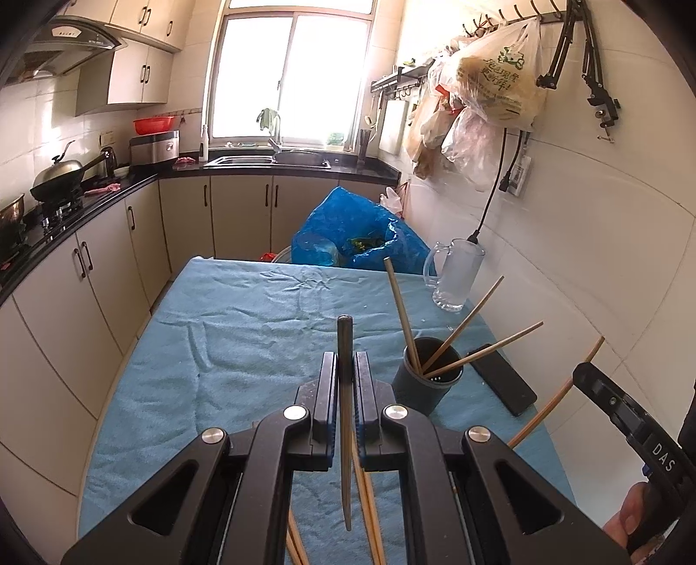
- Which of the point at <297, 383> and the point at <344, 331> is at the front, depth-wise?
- The point at <344, 331>.
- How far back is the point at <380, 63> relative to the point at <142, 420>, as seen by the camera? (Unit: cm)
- 116.7 cm.
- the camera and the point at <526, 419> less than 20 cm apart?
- No.
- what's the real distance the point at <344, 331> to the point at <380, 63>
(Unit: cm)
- 214.5 cm.
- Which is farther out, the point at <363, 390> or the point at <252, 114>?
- The point at <252, 114>.
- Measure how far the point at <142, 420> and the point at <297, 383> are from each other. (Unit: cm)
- 24.2 cm.
